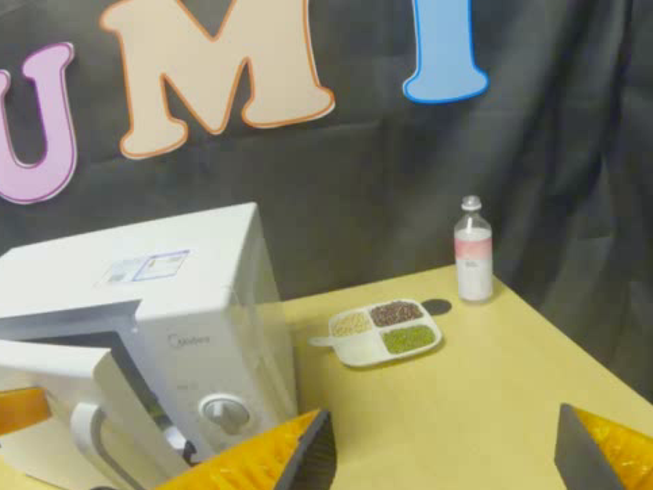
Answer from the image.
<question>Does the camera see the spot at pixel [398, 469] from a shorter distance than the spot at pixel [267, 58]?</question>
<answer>Yes</answer>
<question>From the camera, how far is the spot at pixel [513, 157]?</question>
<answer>Roughly 742mm</answer>
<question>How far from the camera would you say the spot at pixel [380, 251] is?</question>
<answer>Roughly 793mm</answer>
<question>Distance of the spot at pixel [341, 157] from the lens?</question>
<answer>Roughly 721mm</answer>
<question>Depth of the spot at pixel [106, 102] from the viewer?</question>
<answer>Roughly 632mm</answer>
